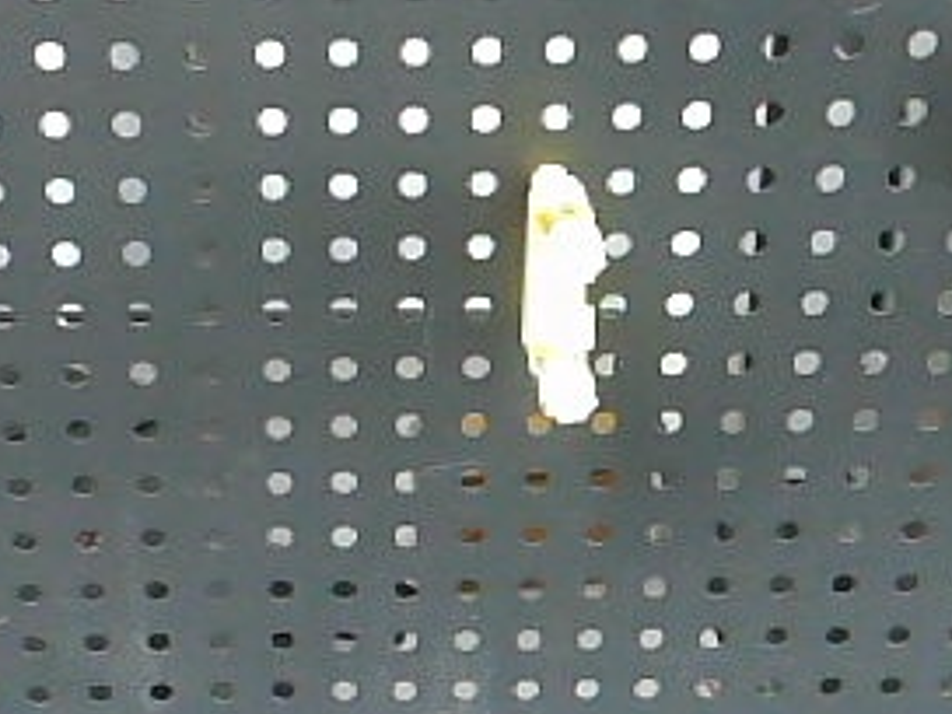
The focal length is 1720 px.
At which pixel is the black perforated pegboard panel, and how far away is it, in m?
(54, 313), 0.399 m
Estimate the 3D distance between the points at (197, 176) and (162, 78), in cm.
2.4
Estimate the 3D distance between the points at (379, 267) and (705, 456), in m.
0.094
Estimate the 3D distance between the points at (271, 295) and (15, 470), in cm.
7.7
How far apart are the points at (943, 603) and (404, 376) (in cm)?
15.4
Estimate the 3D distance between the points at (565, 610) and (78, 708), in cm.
12.9
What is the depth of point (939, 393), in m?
0.417
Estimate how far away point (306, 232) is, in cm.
39.4
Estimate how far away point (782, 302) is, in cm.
40.3
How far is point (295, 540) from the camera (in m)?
0.430
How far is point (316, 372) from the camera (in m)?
0.411
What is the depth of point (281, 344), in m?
0.407
